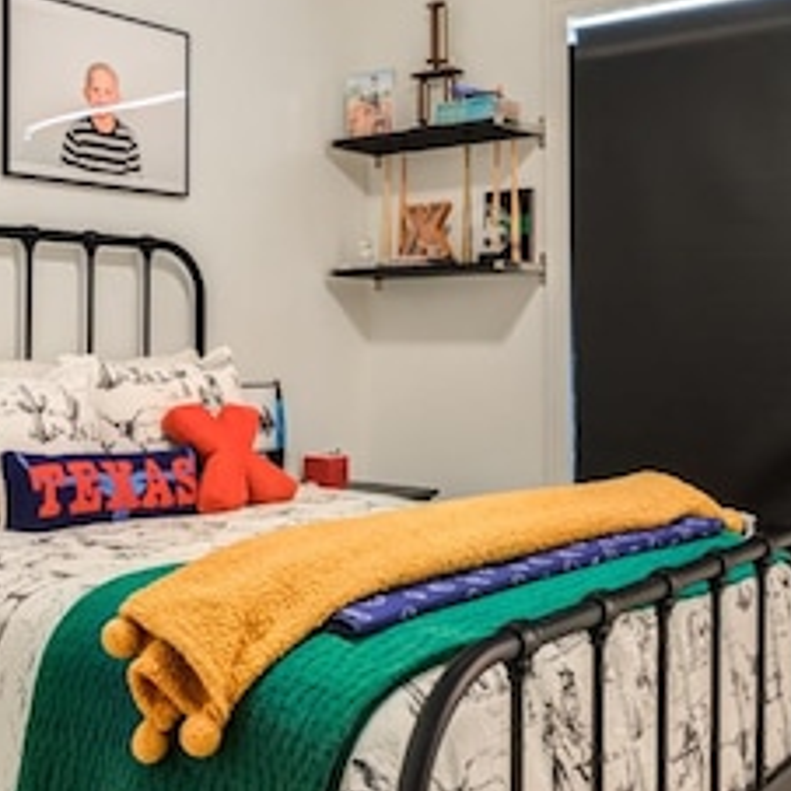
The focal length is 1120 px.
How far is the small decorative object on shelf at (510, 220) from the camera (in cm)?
386.3
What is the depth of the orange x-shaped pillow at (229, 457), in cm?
266.0
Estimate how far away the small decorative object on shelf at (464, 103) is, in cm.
378.7
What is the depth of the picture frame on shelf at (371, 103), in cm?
404.7
